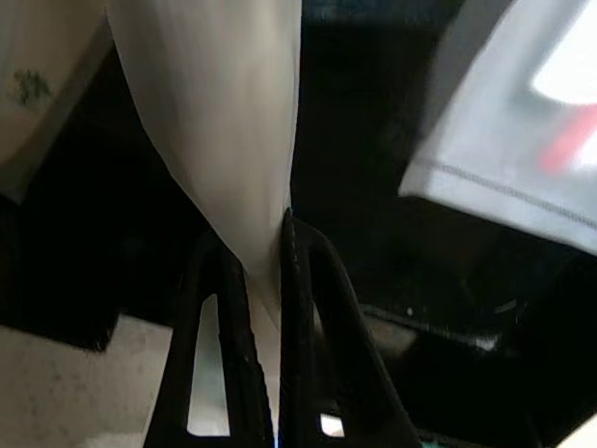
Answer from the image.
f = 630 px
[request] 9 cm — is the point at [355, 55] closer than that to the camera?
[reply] no
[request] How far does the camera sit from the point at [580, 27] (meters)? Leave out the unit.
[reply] 0.140
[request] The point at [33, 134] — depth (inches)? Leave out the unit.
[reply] 5.6
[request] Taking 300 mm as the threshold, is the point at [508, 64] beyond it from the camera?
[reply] no
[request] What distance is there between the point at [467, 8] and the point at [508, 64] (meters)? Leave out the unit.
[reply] 0.016
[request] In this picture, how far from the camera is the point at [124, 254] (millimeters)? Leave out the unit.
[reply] 159
